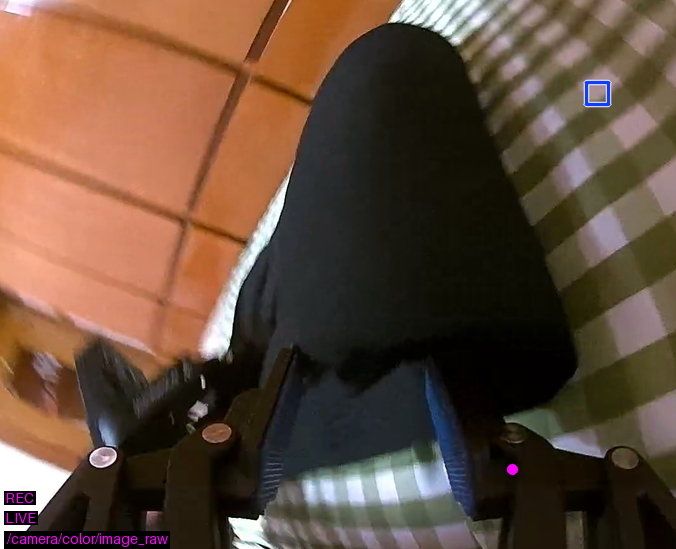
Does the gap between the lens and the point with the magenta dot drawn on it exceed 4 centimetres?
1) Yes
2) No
1
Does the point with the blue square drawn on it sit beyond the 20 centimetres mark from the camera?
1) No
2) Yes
1
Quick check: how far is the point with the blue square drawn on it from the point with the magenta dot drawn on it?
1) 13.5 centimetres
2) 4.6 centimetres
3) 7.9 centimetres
1
